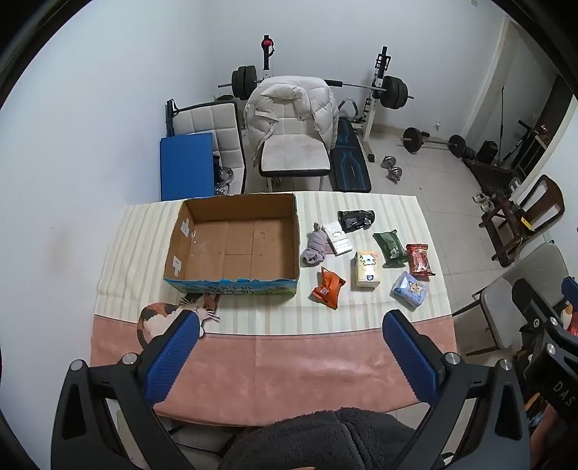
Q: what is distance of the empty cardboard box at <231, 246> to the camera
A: Around 624mm
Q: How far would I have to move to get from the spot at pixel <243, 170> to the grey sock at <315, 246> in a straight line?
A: Around 816mm
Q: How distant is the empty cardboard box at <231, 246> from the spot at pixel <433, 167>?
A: Around 2307mm
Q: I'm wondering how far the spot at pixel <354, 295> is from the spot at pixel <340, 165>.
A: Around 1340mm
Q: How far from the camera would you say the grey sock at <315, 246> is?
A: Around 604mm
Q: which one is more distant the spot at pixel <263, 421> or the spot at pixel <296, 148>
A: The spot at pixel <296, 148>
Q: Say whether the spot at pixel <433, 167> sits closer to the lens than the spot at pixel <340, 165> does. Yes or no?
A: No
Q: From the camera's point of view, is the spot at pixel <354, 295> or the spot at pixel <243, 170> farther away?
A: The spot at pixel <243, 170>
